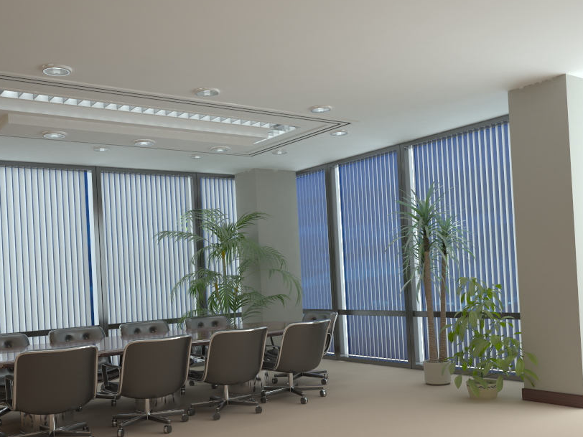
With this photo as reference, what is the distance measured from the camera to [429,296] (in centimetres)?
717

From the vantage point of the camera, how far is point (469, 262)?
723 cm

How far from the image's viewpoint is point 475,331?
664 cm

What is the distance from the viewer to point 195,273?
9.01m

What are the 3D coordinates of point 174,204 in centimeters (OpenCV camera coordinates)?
(-182, -21, 989)

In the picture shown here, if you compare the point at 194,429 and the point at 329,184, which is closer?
the point at 194,429

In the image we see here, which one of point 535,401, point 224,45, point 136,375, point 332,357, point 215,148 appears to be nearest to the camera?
point 224,45

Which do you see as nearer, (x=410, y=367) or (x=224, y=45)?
(x=224, y=45)

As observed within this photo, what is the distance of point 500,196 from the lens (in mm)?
7528

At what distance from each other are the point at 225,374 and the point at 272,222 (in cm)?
435

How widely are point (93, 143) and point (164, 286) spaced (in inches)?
112

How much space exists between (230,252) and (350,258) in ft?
6.18

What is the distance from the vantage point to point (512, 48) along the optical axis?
515 centimetres

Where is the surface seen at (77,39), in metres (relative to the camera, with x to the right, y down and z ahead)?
(-1.48, -1.23, 4.46)

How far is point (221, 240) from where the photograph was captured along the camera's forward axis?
30.3 feet

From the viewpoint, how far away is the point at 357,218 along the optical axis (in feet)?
31.2

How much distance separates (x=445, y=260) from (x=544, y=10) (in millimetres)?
2963

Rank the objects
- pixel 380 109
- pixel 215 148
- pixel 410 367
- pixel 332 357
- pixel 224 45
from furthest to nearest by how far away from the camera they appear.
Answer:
pixel 332 357 → pixel 410 367 → pixel 215 148 → pixel 380 109 → pixel 224 45

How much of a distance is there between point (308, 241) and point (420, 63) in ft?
17.7

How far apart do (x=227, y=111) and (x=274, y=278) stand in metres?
4.01

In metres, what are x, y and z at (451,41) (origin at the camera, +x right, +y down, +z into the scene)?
(1.20, -1.33, 4.91)

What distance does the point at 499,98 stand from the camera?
6.65 meters

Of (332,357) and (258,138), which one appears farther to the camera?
(332,357)
